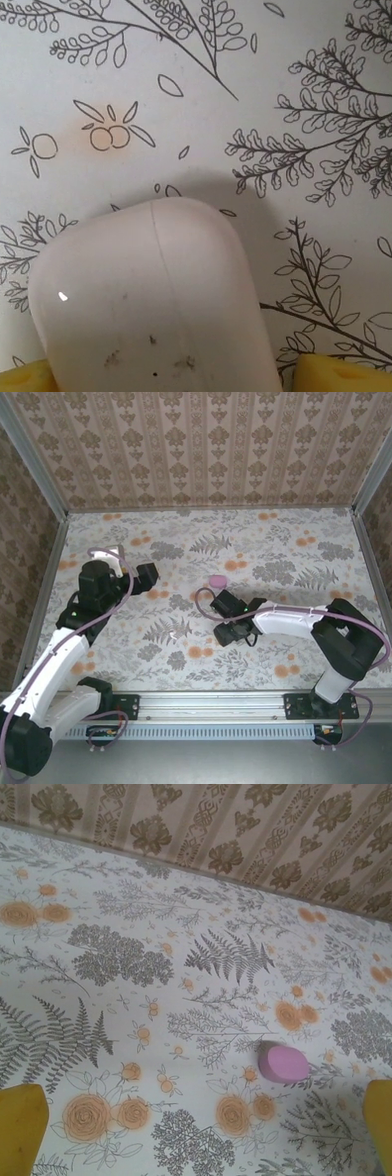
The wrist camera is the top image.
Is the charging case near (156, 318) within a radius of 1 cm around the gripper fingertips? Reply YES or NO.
NO
